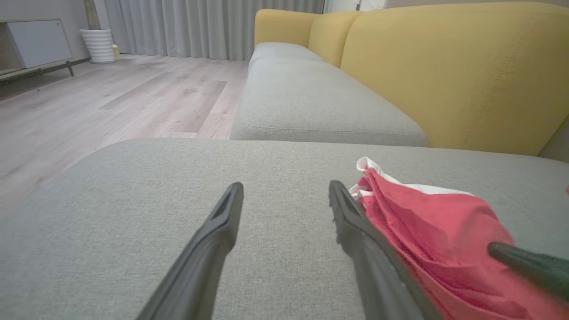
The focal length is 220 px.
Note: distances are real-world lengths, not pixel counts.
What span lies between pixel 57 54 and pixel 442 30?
278.8 centimetres

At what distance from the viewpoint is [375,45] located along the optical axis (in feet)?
3.323

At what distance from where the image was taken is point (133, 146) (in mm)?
366

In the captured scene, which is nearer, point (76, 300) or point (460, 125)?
point (76, 300)

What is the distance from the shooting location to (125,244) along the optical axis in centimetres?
20.0

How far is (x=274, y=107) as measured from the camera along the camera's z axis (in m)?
0.607

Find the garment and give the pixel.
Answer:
(422, 218)

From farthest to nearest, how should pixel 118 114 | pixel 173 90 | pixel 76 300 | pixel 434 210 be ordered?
1. pixel 173 90
2. pixel 118 114
3. pixel 434 210
4. pixel 76 300

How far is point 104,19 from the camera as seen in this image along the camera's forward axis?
2.802 m

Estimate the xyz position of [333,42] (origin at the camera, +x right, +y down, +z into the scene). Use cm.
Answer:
(36.3, -92.5, 156.7)

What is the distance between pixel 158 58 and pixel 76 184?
3.575 metres

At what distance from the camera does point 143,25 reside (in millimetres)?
3015

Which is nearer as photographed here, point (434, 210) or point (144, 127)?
point (434, 210)

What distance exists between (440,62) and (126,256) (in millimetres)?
851

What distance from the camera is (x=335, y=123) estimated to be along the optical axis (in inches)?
22.69

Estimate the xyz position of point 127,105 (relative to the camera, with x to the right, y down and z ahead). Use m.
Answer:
(-1.087, -0.442, 1.479)

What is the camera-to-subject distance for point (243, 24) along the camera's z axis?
10.273 feet

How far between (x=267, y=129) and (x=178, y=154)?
0.827ft
